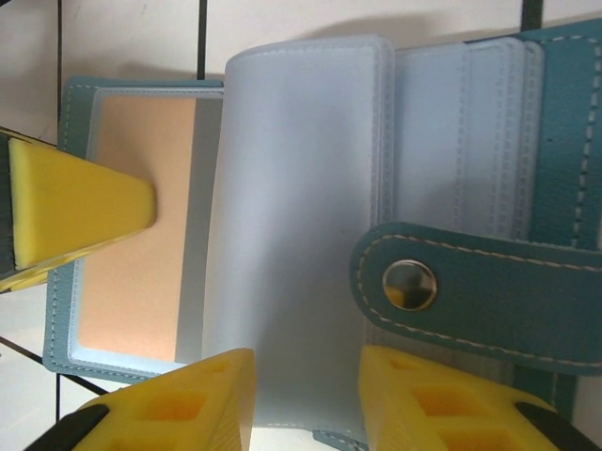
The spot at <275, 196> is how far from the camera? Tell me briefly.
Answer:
I'd say 9 centimeters.
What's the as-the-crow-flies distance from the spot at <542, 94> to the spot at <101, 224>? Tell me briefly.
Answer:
Estimated: 12 centimeters.
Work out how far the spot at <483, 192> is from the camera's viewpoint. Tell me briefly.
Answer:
It's 8 centimeters away.
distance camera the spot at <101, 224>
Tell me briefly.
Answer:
I'd say 11 centimeters.
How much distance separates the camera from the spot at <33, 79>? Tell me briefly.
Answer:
Approximately 20 centimeters.
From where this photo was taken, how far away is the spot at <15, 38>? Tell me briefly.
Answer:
21 centimeters from the camera.
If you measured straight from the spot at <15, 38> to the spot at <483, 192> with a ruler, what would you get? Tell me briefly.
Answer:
About 26 centimeters.
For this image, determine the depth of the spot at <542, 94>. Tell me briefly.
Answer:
That's 7 centimeters.
